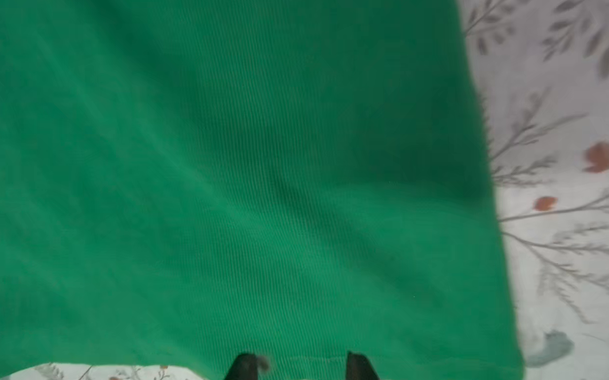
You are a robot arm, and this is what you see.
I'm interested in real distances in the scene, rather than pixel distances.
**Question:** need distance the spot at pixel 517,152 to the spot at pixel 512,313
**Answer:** Around 7.3 cm, point to point.

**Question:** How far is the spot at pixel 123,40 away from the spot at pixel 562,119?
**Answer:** About 18.4 cm, straight-line.

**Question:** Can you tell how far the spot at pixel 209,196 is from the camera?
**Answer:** Roughly 15.5 cm from the viewpoint.

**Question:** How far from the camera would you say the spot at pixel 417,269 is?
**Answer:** It's roughly 15.8 cm from the lens.

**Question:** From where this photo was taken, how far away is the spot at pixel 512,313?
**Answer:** 15.8 cm or so.

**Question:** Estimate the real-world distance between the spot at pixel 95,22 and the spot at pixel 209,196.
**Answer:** About 8.6 cm apart.

